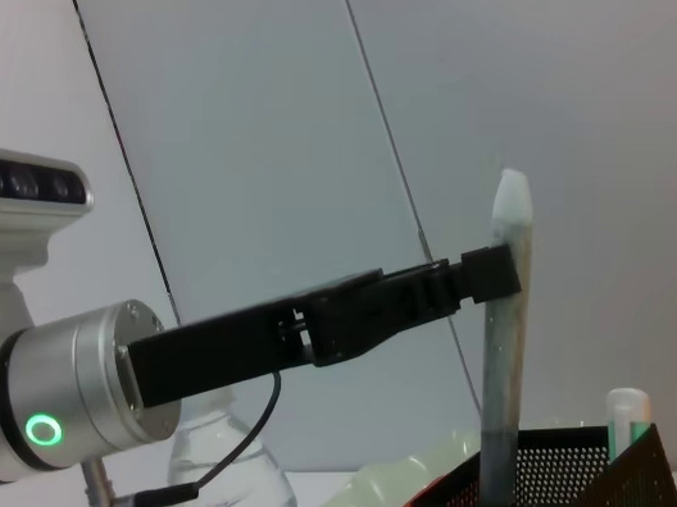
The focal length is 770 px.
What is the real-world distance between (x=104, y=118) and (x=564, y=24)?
59.7 centimetres

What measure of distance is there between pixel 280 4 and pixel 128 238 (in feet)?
1.191

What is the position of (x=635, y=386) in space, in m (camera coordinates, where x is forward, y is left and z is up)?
(0.541, -0.207, -0.092)

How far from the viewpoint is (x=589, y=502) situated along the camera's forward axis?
257mm

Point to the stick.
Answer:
(503, 351)

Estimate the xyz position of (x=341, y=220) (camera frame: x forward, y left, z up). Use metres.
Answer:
(0.706, -0.003, 0.030)

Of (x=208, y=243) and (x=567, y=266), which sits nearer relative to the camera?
(x=567, y=266)

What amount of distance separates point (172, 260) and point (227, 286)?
0.101m

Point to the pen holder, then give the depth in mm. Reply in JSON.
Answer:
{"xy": [559, 493], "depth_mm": 331}

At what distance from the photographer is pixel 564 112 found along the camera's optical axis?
52.7 cm

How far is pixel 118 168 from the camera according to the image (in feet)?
3.048

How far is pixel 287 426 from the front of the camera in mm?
838

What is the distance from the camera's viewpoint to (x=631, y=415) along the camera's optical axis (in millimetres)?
298

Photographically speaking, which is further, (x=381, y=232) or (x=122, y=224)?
(x=122, y=224)

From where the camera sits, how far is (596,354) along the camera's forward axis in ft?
1.823

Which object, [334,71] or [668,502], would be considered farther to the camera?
[334,71]

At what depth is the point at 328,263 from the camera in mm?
731

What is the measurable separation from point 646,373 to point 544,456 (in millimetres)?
233

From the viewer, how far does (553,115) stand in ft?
1.750
